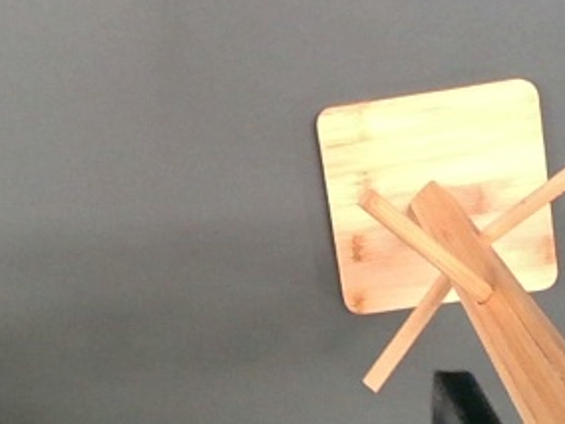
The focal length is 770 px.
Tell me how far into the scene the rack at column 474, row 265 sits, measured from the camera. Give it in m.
0.389
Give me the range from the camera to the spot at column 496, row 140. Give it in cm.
57.0
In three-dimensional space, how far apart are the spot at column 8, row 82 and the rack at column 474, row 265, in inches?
14.9
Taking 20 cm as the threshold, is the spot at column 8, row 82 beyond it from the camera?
yes
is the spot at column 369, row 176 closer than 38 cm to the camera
no
